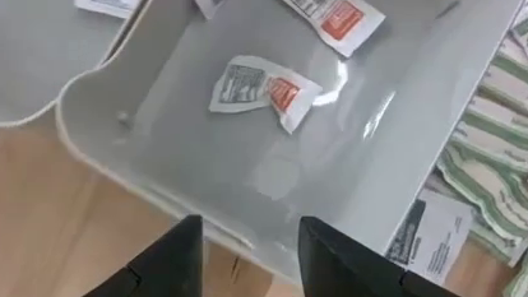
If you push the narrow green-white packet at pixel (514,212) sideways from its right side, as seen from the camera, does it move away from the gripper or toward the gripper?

toward the gripper

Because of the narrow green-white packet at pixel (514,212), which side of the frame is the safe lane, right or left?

left

